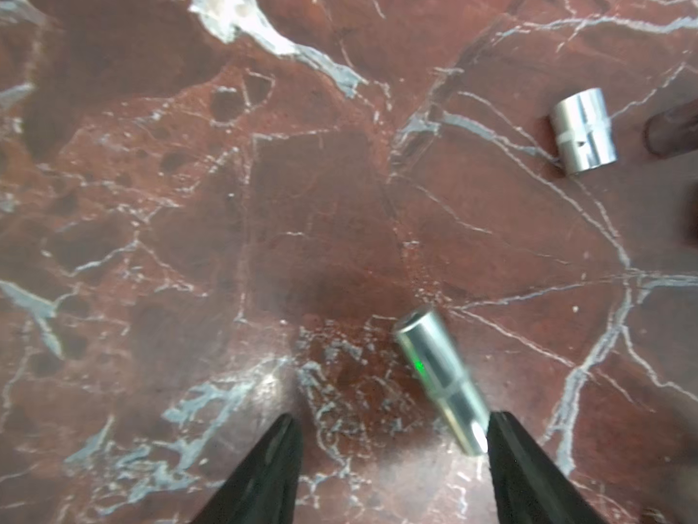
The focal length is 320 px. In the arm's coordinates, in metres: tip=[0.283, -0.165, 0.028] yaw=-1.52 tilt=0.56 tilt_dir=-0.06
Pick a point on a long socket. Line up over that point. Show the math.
Long socket: pixel (440, 380)
Where the gripper would land: (391, 411)
Offset right in the picture: about 0.015 m
Offset up in the picture: about 0.010 m
Picture right, in the arm's axes = (cos(yaw), sin(yaw)) = (cos(-1.52), sin(-1.52)) = (0.051, -0.999)
Picture up, in the arm's axes = (-sin(yaw), cos(yaw)) = (0.999, 0.051)
Move = offset right * picture right + offset up * picture up = 0.015 * (0.051, -0.999) + 0.010 * (0.999, 0.051) = (0.011, -0.014) m
Target = tip + move = (0.283, -0.165) + (0.011, -0.014) = (0.294, -0.179) m
Distance to move = sqrt(0.011^2 + (-0.014)^2) = 0.018 m
Lined up before the move (within 0.02 m)? 0.018 < 0.02, so yes
